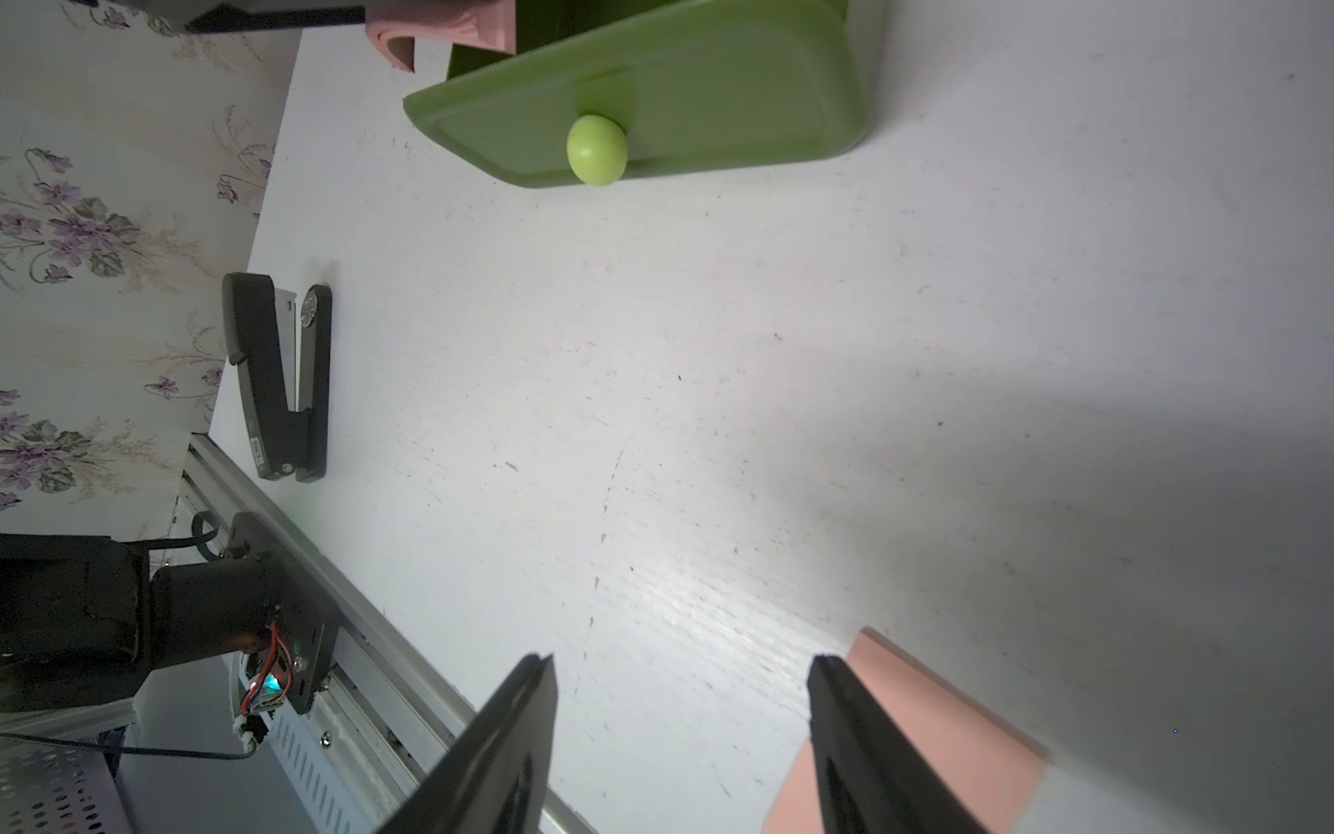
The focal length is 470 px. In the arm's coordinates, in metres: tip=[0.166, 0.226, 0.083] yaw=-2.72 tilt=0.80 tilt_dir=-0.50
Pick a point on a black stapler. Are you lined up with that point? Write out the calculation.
Black stapler: at (285, 397)
Spot straight below the gripper: (791, 604)
Error right in the picture: about -0.367 m
Error up in the picture: about 0.095 m
Picture right, in the arm's axes = (cos(yaw), sin(yaw)) = (cos(-2.72), sin(-2.72)) = (-0.912, -0.409)
Picture up, in the arm's axes = (-sin(yaw), cos(yaw)) = (0.409, -0.912)
Move = error right * picture right + error up * picture up = -0.367 * (-0.912, -0.409) + 0.095 * (0.409, -0.912) = (0.374, 0.063) m
Goal = tip + move = (0.166, 0.226) + (0.374, 0.063) = (0.540, 0.289) m
Length of the move = sqrt(0.374^2 + 0.063^2) = 0.379 m
Lined up (within 0.02 m)? 0.379 >= 0.02, so no
